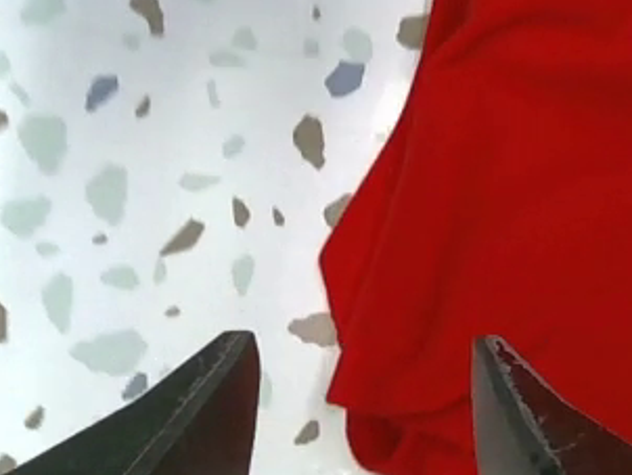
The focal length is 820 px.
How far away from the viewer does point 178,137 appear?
30.3 centimetres

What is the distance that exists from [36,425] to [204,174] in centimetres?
10.6

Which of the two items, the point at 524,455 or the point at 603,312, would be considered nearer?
the point at 524,455

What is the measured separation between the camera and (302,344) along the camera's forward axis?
0.28 meters

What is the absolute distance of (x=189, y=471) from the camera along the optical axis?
0.10m

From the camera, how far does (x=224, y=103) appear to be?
0.988ft

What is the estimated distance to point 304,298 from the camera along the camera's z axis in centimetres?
28.6

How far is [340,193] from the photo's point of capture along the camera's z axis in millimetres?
289

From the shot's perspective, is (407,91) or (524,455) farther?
(407,91)

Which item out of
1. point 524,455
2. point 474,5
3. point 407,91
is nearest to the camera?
point 524,455

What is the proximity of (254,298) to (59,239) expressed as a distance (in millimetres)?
76

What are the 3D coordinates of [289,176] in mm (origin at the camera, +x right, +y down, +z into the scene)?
(-9, -22, 293)

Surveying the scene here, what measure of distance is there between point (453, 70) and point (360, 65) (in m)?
0.06

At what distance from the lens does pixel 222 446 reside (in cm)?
12.0

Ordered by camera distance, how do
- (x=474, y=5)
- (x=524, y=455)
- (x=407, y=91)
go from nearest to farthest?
(x=524, y=455) → (x=474, y=5) → (x=407, y=91)

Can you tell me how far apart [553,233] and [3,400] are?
0.20 meters

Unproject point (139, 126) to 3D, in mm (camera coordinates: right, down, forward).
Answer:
(-64, -41, 306)

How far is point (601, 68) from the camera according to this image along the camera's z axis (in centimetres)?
23.4

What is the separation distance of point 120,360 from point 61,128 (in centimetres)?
8.9

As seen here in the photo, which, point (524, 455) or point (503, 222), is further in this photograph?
point (503, 222)

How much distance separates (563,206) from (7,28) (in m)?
0.22

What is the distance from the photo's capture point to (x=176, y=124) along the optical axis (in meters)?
0.30

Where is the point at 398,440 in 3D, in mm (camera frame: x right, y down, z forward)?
(26, 64, 256)
